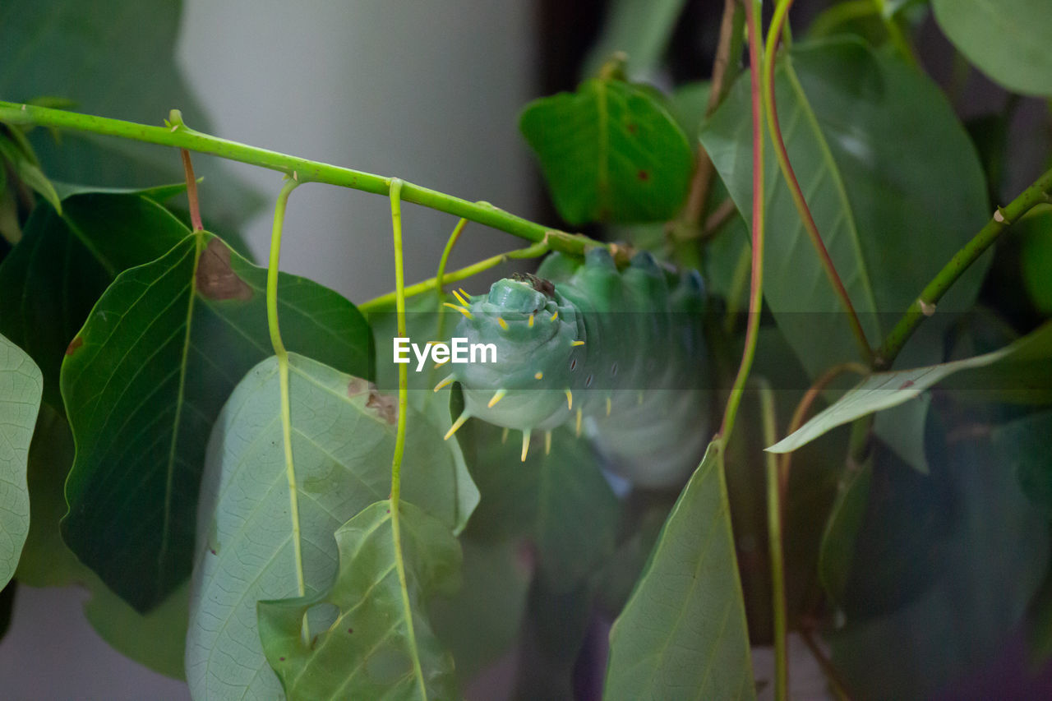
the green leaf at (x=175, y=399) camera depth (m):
0.12
